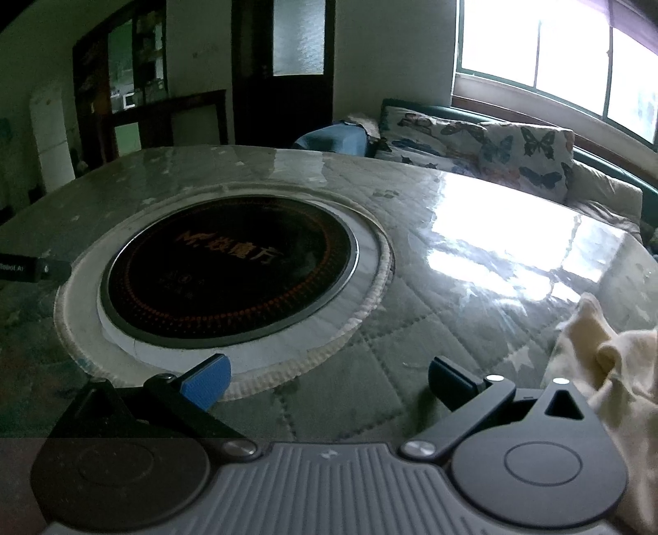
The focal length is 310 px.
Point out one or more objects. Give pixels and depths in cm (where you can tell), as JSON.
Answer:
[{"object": "cream garment", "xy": [608, 370]}, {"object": "quilted table", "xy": [472, 246], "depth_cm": 26.2}]

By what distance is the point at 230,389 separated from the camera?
0.462 ft

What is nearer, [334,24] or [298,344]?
[298,344]

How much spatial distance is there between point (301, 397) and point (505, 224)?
11.83 inches

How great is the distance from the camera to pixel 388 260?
0.24m

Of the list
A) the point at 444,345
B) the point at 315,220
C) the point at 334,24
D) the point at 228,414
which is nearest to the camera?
the point at 228,414

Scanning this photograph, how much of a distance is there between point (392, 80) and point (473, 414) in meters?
2.00

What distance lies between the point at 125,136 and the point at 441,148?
3.47 metres

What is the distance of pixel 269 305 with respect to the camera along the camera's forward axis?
195 millimetres

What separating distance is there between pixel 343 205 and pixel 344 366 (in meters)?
0.21

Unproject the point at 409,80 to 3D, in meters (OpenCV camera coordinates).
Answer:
(0.487, -1.237, 1.513)

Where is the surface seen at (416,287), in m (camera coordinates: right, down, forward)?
(0.062, 0.003, 0.212)

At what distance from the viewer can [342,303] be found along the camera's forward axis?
20.0 centimetres

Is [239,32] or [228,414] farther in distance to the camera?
[239,32]

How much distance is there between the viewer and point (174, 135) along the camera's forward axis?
7.630ft

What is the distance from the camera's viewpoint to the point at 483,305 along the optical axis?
0.649ft

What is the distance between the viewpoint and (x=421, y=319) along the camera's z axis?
18.6 centimetres

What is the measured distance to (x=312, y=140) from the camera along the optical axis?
1.17 metres
